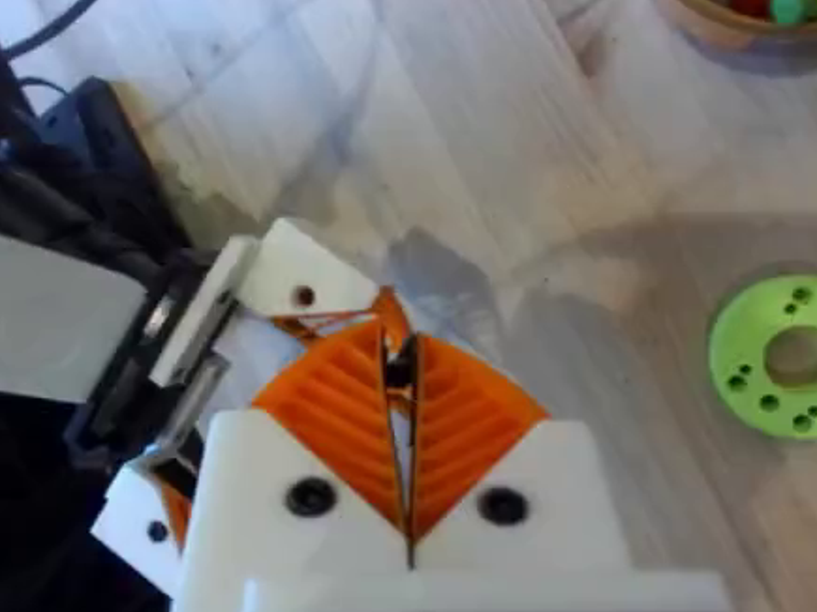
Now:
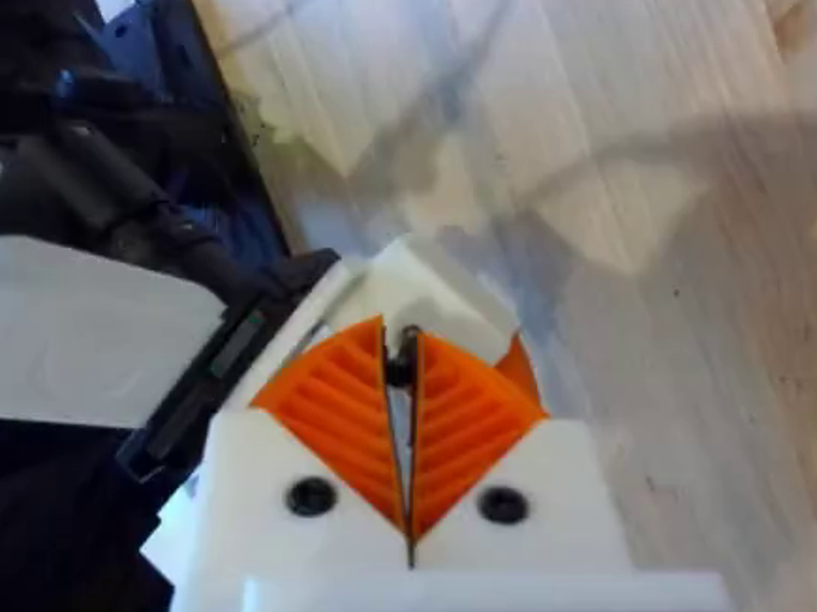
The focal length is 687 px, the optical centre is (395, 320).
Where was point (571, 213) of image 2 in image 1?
[449, 225]
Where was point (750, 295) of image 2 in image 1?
[602, 273]
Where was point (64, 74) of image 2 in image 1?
[3, 142]
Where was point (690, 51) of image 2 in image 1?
[520, 83]
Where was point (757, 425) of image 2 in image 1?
[630, 384]
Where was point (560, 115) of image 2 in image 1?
[428, 146]
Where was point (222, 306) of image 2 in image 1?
[144, 290]
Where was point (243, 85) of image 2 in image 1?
[163, 156]
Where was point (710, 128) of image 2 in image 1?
[546, 141]
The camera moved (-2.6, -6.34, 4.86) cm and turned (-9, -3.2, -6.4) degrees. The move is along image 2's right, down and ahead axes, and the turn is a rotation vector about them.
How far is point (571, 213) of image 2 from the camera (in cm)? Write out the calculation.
Same point in image 1: (449, 225)
Lens distortion: small
With the camera's turn undone = (449, 225) rotated by (9, 3.2, 6.4) degrees = (507, 120)
Disparity in y = 120 - 213 = -93 px
Pixels from centre = 120 - 320 = -200 px
Depth = (focal length * move down - pixels from centre * move ahead) / disparity = (687 * (-6.34) - (-200) * 4.86) / (-93) = (-4355.58 - (-972)) / (-93) = -3383.58 / (-93) = 36.4 cm
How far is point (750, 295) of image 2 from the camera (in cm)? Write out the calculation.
Same point in image 1: (602, 273)
Lens distortion: small
With the camera's turn undone = (602, 273) rotated by (9, 3.2, 6.4) degrees = (660, 188)
Disparity in y = 188 - 295 = -107 px
Pixels from centre = 188 - 320 = -132 px
Depth = (focal length * move down - pixels from centre * move ahead) / disparity = (687 * (-6.34) - (-132) * 4.86) / (-107) = (-4355.58 - (-641.52)) / (-107) = -3714.06 / (-107) = 34.7 cm
